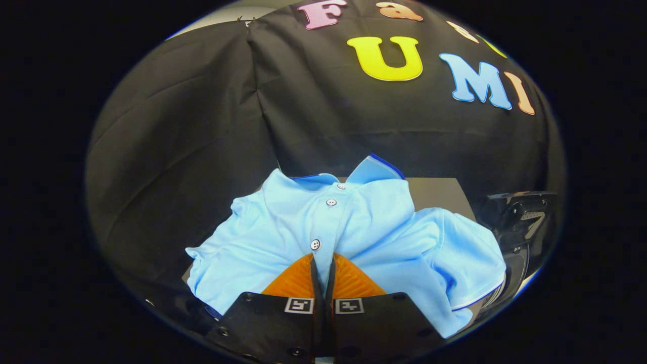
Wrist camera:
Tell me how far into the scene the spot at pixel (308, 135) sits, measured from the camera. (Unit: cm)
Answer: 73.1
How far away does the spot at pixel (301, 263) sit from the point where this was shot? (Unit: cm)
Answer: 11.8
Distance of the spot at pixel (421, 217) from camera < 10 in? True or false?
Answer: true
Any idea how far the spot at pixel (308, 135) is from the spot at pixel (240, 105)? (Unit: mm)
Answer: 364
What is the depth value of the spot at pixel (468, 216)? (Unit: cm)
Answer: 16.6
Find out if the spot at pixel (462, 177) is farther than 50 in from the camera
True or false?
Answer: false
